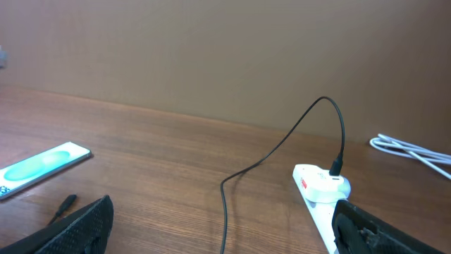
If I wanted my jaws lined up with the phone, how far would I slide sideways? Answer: Left by 31.4 centimetres
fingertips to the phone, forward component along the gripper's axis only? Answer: About 21.3 centimetres
